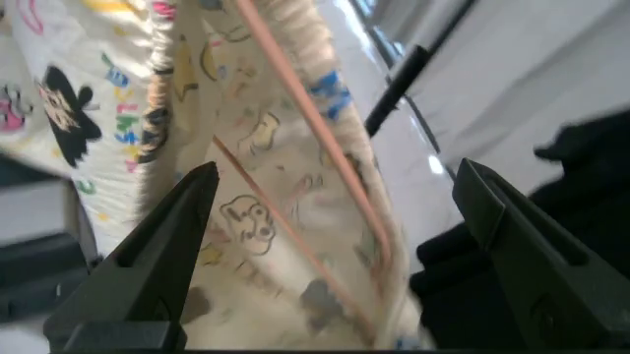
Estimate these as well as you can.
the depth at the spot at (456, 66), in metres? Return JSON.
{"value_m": 1.506}
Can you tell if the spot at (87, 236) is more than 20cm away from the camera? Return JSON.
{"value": true}
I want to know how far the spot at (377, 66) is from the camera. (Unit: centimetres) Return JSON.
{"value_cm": 185.3}
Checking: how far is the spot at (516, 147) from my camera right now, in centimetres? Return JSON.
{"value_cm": 130.2}
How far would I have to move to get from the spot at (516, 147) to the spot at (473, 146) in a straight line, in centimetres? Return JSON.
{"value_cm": 17.7}
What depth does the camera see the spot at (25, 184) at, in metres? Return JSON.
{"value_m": 0.283}
